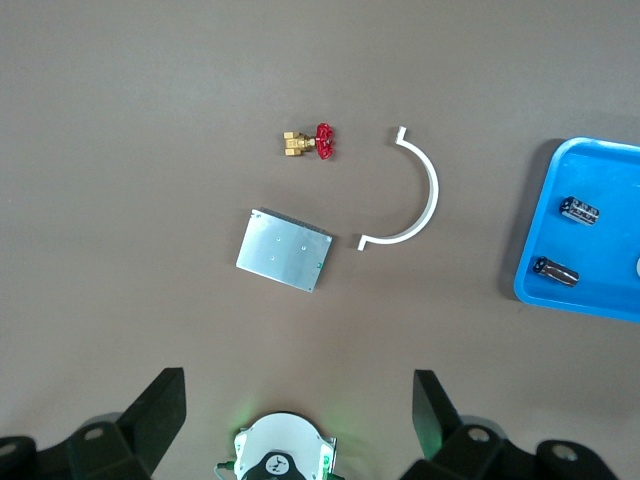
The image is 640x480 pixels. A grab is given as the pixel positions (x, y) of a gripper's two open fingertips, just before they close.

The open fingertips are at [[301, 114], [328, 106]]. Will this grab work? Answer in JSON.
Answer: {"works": false, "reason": "misses"}

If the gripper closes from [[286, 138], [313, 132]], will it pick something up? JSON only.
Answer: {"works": false, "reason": "finger_hits_object"}

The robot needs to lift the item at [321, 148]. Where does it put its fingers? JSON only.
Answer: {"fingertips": [[310, 141], [337, 141]]}

